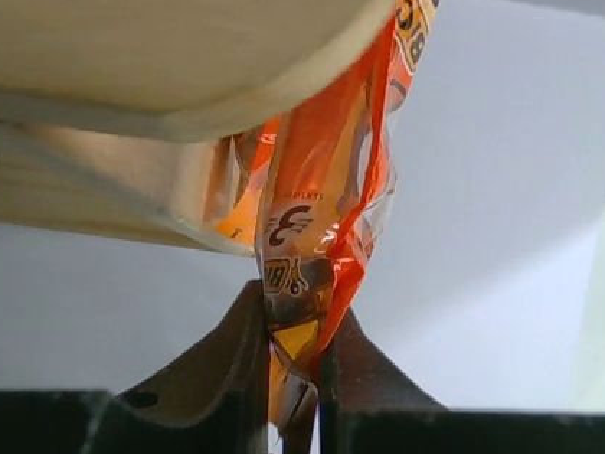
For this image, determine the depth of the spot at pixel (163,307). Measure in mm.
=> Roughly 717 millimeters.
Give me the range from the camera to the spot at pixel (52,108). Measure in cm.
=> Approximately 6.8 centimeters.
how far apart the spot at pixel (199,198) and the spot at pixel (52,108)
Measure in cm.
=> I'd say 15.3 centimeters.
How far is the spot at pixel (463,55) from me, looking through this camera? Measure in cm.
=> 72.6 centimeters from the camera.
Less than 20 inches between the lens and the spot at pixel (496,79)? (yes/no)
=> no
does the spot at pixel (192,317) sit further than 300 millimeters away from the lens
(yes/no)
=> yes
